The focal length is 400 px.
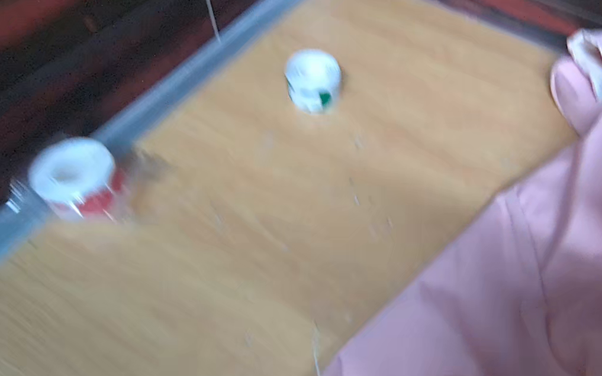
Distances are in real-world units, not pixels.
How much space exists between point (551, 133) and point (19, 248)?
1.569 feet

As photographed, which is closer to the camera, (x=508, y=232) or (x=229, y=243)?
(x=508, y=232)

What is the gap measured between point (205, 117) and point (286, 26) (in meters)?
0.157

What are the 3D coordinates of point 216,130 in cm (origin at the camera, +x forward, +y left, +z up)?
(41.6, 7.4, 5.2)

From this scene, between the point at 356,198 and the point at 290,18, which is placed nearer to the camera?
the point at 356,198

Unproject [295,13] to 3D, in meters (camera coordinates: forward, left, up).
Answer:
(0.513, 0.001, 0.202)

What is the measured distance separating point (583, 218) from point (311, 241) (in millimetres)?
224

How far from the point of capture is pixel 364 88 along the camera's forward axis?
0.433m

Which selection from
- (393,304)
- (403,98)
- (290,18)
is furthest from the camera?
(290,18)

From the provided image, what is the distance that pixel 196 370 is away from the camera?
0.974ft

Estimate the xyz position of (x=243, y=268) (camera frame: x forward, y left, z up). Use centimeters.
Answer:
(33.3, 4.0, -5.9)

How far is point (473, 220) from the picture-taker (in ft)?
1.061

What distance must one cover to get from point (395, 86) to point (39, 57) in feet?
1.044

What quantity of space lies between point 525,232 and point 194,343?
10.41 inches

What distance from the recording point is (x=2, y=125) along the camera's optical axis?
410 mm

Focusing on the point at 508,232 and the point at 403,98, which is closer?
the point at 508,232

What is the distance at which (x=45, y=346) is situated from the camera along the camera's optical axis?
32.1 cm

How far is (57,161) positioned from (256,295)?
187 millimetres

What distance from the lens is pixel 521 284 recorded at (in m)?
0.280

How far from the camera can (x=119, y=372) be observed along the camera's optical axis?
304mm

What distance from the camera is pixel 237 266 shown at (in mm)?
335

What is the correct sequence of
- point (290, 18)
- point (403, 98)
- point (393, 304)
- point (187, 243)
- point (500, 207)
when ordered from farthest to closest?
point (290, 18) > point (403, 98) > point (187, 243) > point (500, 207) > point (393, 304)

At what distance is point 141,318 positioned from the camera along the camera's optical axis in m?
0.323
